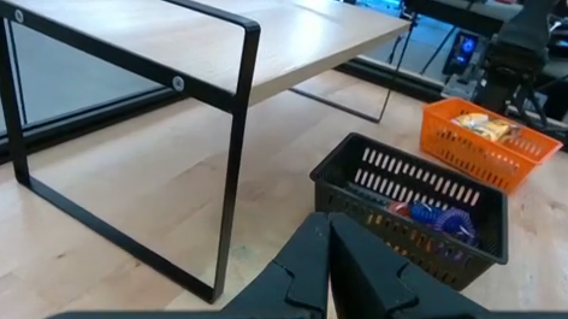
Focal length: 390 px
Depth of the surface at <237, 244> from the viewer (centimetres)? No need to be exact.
That's 32 centimetres.
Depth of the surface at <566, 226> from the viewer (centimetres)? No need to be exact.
That's 44 centimetres.
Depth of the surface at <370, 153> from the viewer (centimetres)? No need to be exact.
That's 41 centimetres.
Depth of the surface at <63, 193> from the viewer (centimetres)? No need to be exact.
That's 33 centimetres.
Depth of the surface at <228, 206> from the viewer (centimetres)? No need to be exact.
That's 23 centimetres.
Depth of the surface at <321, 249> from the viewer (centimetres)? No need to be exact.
That's 8 centimetres.
